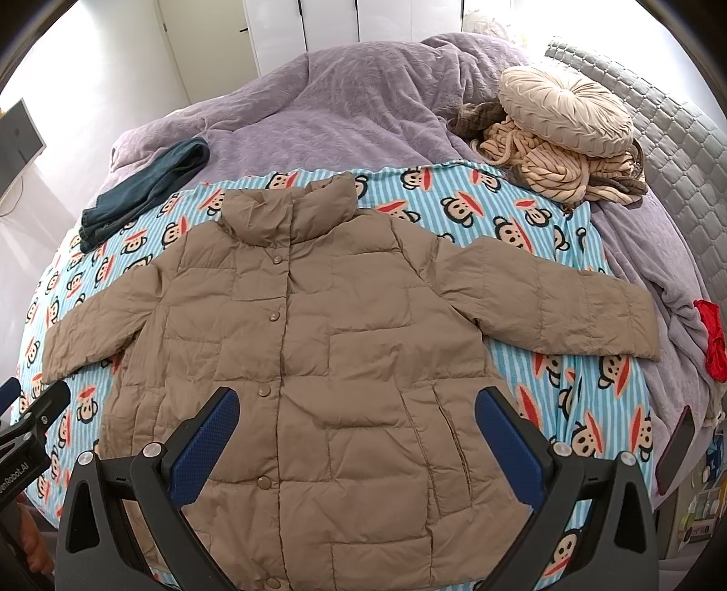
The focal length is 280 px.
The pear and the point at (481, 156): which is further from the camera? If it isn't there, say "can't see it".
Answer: can't see it
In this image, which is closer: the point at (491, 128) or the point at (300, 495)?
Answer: point at (300, 495)
